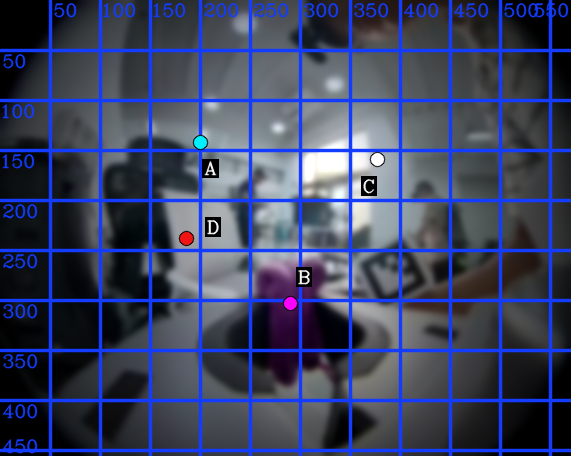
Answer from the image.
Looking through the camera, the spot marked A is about 454.2 cm away.
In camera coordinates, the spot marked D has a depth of 47.4 cm.
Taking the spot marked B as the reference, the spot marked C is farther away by 322.0 cm.
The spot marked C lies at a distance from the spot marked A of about 662.0 cm.
